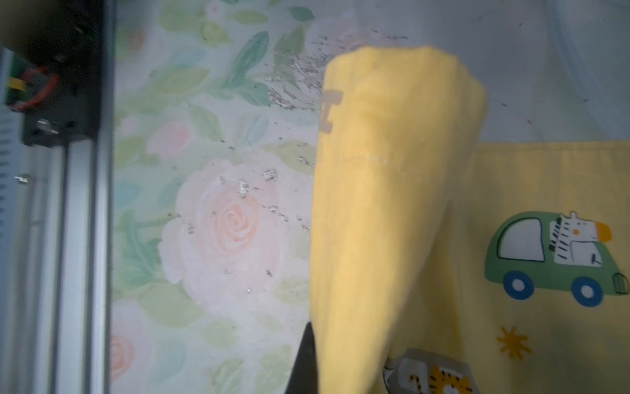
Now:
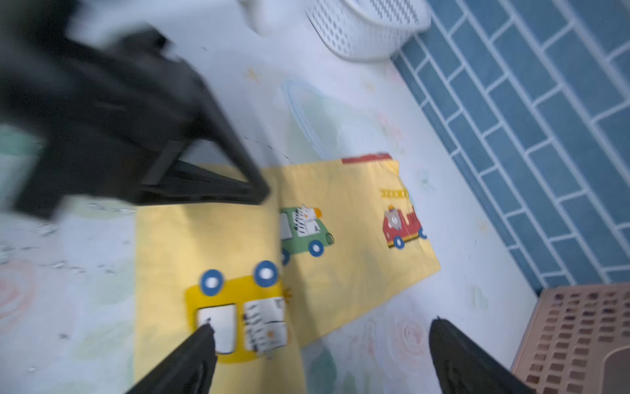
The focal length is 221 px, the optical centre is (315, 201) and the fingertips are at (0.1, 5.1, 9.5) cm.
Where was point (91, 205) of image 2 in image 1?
[299, 158]
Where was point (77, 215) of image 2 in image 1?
[289, 166]
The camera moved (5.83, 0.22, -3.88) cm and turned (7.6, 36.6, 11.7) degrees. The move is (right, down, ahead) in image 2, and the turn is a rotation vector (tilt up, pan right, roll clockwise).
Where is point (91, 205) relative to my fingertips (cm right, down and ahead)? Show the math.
In image 1: (299, 158)
Lens distortion: small
Without the rotation = (299, 158) rotated by (-7.6, -36.6, -11.7) degrees = (119, 203)
Parallax in x = 119 - 91 = 28 px
Pixels from centre = 119 - 315 = -196 px
Depth = (focal length * move right - pixels from centre * move ahead) / parallax = (221 * 5.83 - (-196) * (-3.88)) / 28 = (1288.43 - 760.48) / 28 = 527.95 / 28 = 18.9 cm
Right of the camera = (x - centre x) * depth / focal length = (91 - 315) * 18.9 / 221 = -19.2 cm
Down from the camera = (y - centre y) * depth / focal length = (205 - 201) * 18.9 / 221 = 0.3 cm
From the fingertips = (right, down, depth) - fingertips = (-19.2, 0.3, 18.9) - (0.1, 5.1, 9.5) = (-19.3, -4.8, 9.4) cm
Would the fingertips close on that exact spot? no
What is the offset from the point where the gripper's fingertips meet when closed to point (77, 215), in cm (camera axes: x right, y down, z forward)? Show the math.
In image 1: (289, 166)
Lens distortion: small
Without the rotation = (289, 166) rotated by (-7.6, -36.6, -11.7) degrees = (102, 216)
Parallax in x = 102 - 77 = 25 px
Pixels from centre = 102 - 315 = -213 px
Depth = (focal length * move right - pixels from centre * move ahead) / parallax = (221 * 5.83 - (-213) * (-3.88)) / 25 = (1288.43 - 826.44) / 25 = 461.99 / 25 = 18.5 cm
Right of the camera = (x - centre x) * depth / focal length = (77 - 315) * 18.5 / 221 = -19.9 cm
Down from the camera = (y - centre y) * depth / focal length = (215 - 201) * 18.5 / 221 = 1.2 cm
From the fingertips = (right, down, depth) - fingertips = (-19.9, 1.2, 18.5) - (0.1, 5.1, 9.5) = (-20.0, -3.9, 9.0) cm
Would the fingertips close on that exact spot? no
